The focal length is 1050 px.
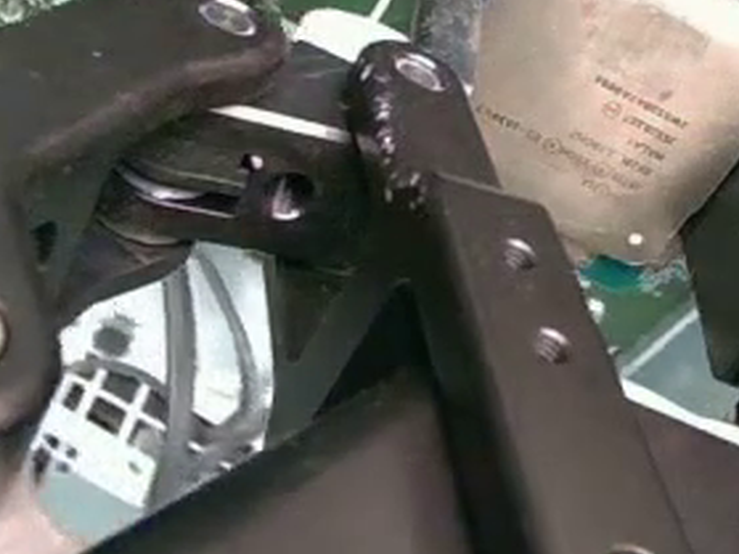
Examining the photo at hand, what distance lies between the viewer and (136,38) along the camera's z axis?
0.10 metres

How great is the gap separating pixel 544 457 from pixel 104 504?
0.18m

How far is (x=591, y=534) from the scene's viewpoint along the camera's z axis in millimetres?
65

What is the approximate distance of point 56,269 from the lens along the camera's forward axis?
0.09m

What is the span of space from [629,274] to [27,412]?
4.25 inches

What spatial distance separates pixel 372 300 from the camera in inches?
3.69

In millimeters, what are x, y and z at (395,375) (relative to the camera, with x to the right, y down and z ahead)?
(2, 8, 84)

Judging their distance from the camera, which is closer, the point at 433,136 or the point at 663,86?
the point at 433,136

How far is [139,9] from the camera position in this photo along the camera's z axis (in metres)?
0.10

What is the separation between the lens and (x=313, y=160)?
106 millimetres

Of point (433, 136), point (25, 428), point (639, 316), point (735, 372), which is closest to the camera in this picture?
point (25, 428)

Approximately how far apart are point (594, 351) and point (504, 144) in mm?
68

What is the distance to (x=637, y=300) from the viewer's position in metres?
0.29

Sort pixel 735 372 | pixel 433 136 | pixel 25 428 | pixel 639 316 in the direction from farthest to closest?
pixel 639 316 → pixel 735 372 → pixel 433 136 → pixel 25 428

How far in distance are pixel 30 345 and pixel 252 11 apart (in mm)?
51

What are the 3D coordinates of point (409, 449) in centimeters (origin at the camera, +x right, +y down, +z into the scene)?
(0.3, 1.2, 7.5)

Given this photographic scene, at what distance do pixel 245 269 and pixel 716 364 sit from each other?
0.636 ft

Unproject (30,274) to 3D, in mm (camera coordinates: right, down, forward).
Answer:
(-21, 0, 72)

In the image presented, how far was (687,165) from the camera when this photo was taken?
0.14 metres

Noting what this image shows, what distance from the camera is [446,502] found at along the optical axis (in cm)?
7.3

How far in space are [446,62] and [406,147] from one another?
0.074 ft

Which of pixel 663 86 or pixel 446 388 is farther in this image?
pixel 663 86
